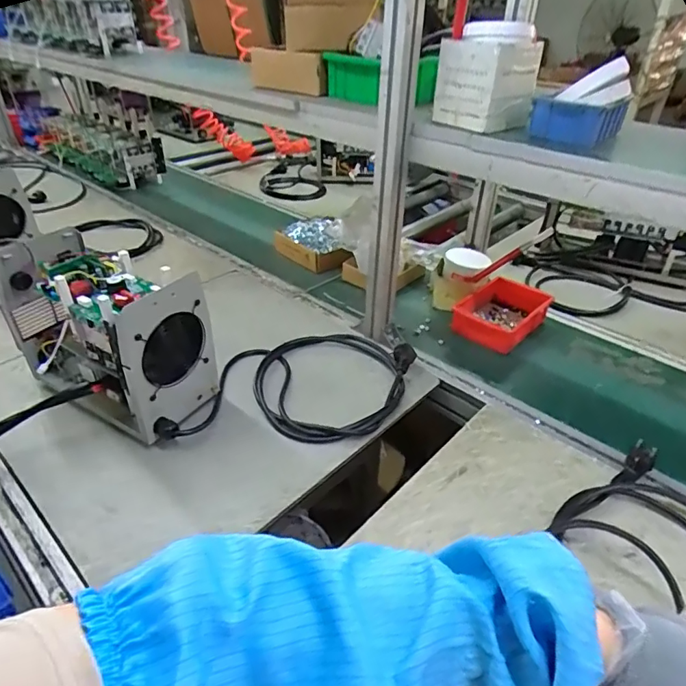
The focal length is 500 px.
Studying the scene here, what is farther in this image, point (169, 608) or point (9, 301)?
point (9, 301)

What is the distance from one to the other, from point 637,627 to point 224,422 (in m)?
0.646

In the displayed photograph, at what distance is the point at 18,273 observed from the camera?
0.758m

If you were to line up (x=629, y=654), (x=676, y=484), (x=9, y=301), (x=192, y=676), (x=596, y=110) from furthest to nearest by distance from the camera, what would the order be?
(x=9, y=301) > (x=676, y=484) > (x=596, y=110) > (x=629, y=654) > (x=192, y=676)

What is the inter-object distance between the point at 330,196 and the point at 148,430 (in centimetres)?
127.3

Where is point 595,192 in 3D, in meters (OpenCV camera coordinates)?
(0.313, -0.187, 0.619)

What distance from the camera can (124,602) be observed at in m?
0.217

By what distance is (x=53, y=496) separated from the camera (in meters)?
0.688

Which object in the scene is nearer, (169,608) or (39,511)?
(169,608)

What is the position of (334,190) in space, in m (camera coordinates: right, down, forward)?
(-0.030, -0.537, 1.764)

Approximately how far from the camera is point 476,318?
0.984 m

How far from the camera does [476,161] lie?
69.0 cm

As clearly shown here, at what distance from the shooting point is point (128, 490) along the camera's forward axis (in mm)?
703

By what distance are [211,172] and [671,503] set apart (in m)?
1.750

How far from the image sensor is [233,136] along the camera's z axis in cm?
192.0

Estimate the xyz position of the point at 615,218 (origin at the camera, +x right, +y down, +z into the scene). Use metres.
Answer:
(0.652, -0.298, 1.199)

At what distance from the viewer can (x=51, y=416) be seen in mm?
770

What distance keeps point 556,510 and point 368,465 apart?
1.538ft

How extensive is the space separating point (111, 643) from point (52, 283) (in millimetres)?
644

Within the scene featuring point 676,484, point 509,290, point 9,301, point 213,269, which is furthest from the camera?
point 213,269

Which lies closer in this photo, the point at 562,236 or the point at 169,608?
the point at 169,608

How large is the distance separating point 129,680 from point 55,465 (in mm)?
631

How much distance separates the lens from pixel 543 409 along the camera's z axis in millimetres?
847
